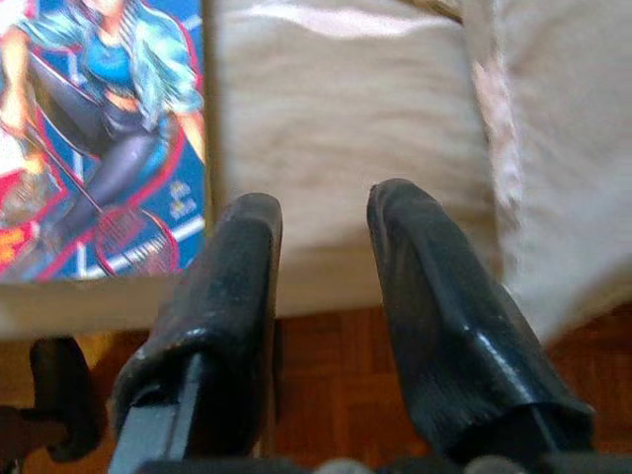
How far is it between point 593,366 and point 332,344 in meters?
0.61

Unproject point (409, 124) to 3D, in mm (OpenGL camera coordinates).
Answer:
(56, 62, -224)

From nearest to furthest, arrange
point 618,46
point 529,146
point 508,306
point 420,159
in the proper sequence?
1. point 508,306
2. point 618,46
3. point 529,146
4. point 420,159

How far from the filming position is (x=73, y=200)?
0.739 ft

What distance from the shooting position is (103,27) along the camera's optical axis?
225 mm

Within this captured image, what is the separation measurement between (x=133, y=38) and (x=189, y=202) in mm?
99

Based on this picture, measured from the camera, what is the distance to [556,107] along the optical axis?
16.4cm

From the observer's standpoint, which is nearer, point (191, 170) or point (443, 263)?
point (443, 263)

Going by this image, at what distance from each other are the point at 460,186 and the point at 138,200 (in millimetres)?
182

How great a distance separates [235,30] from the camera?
0.745 feet

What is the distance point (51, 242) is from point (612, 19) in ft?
0.94

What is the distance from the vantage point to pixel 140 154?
0.23 metres

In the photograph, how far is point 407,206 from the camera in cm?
7.9

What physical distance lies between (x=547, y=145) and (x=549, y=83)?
2.6 cm

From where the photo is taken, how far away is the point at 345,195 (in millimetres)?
225

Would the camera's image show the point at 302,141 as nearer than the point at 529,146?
No

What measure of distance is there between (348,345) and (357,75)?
69.7 cm

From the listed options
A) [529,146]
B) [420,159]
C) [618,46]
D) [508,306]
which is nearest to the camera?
[508,306]

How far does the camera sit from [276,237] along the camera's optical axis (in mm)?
79

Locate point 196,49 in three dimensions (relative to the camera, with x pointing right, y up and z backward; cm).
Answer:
(-6.5, 10.5, -22.6)

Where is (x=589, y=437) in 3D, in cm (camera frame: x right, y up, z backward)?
(4.3, -3.1, -6.0)

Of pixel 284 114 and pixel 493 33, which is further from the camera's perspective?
pixel 284 114

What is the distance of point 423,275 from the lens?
64 mm
